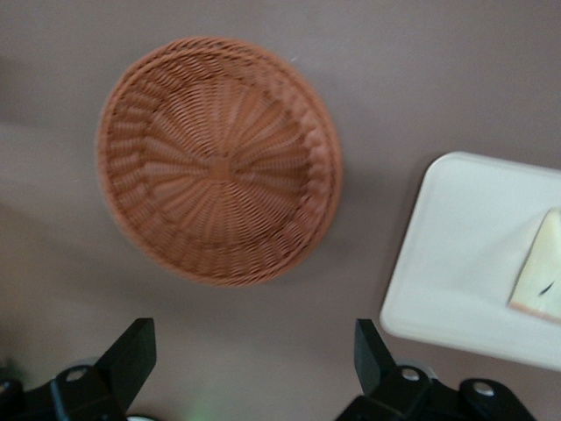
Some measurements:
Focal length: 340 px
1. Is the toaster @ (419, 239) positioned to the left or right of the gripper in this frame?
Not in the image
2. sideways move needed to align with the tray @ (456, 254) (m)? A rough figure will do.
Right: 0.25 meters
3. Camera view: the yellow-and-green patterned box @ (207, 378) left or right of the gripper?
No yellow-and-green patterned box in view
